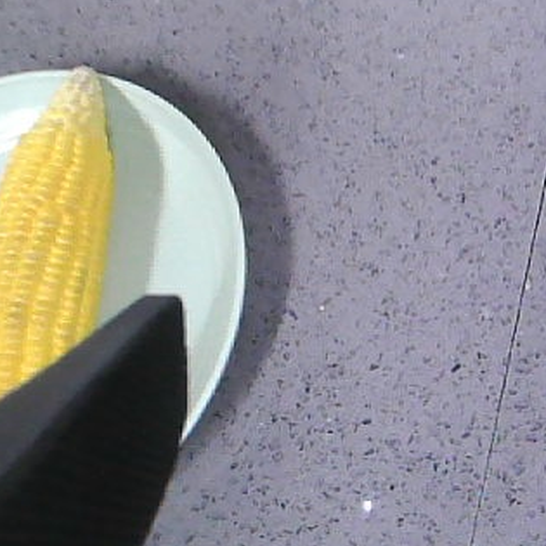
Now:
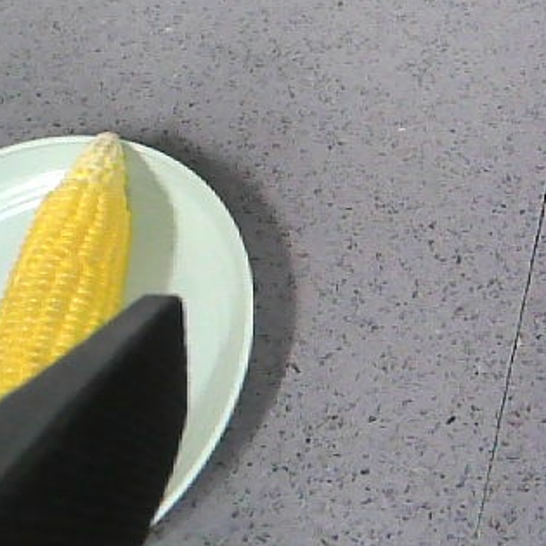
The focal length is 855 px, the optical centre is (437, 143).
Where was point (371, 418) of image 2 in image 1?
[373, 366]
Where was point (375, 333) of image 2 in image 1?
[375, 277]
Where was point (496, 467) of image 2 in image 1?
[503, 416]
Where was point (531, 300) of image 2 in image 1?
[540, 241]
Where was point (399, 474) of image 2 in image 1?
[402, 424]
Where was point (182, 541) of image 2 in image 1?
[181, 494]
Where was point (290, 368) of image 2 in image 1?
[287, 314]
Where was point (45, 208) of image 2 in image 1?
[19, 153]
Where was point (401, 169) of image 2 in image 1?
[400, 99]
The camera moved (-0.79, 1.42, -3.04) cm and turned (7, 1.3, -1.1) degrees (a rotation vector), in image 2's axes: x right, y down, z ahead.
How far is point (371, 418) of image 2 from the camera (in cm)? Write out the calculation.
Same point in image 1: (373, 366)
Lens distortion: small
With the camera's turn undone = (373, 366) rotated by (-7, -1.3, 1.1) degrees = (345, 481)
Disparity in y = 481 - 418 = 63 px
Pixels from centre = 481 - 143 = 338 px
Depth = (focal length * move down - pixels from centre * move ahead) / disparity = (855 * 1.42 - 338 * (-3.04)) / 63 = (1214.1 - (-1027.52)) / 63 = 2241.62 / 63 = 35.6 cm
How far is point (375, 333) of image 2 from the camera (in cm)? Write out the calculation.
Same point in image 1: (375, 277)
Lens distortion: small
With the camera's turn undone = (375, 277) rotated by (-7, -1.3, 1.1) degrees = (350, 386)
Disparity in y = 386 - 333 = 53 px
Pixels from centre = 386 - 143 = 243 px
Depth = (focal length * move down - pixels from centre * move ahead) / disparity = (855 * 1.42 - 243 * (-3.04)) / 53 = (1214.1 - (-738.72)) / 53 = 1952.82 / 53 = 36.8 cm
